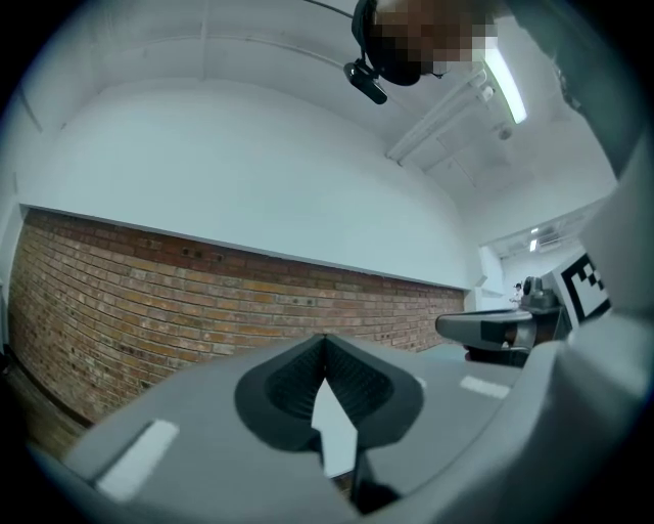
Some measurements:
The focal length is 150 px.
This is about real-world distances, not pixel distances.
[INFO] direct distance pixel [387, 319]–pixel [250, 347]: 947 mm
[INFO] closer to viewer pixel [201, 177] vs pixel [467, 225]: Pixel [201, 177]
[INFO] estimated depth of pixel [387, 319]: 1094 mm
[INFO] viewer distance to pixel [250, 347]: 669 mm
[INFO] closer: pixel [314, 195] or pixel [373, 161]: Pixel [314, 195]
[INFO] d(pixel [373, 161], pixel [467, 225]): 2408 mm
[INFO] pixel [460, 190] camera depth: 2279 mm
